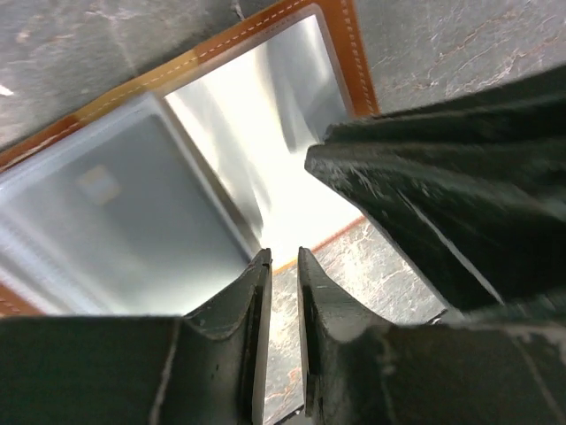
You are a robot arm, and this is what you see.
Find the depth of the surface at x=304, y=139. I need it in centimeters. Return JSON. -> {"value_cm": 15.2}
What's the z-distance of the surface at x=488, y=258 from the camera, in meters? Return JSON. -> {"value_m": 0.097}
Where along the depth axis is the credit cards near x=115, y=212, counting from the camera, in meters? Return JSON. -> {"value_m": 0.116}
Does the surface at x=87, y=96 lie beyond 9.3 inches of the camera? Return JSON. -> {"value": false}
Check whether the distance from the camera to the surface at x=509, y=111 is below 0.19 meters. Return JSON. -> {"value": true}
